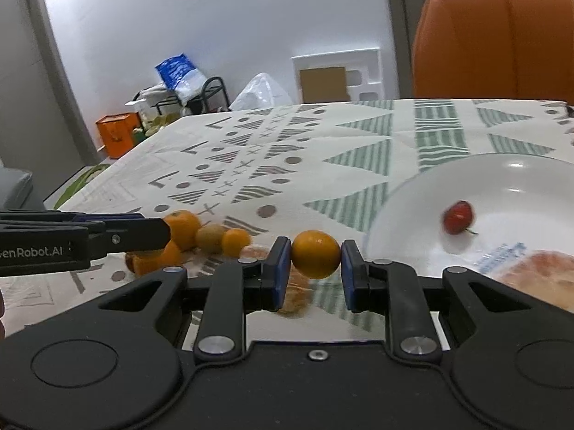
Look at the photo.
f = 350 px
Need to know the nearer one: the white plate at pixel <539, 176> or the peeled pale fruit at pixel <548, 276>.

The peeled pale fruit.

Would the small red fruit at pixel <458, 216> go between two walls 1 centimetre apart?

No.

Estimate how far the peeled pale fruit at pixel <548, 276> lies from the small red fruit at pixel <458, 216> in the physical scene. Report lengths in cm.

8.2 centimetres.

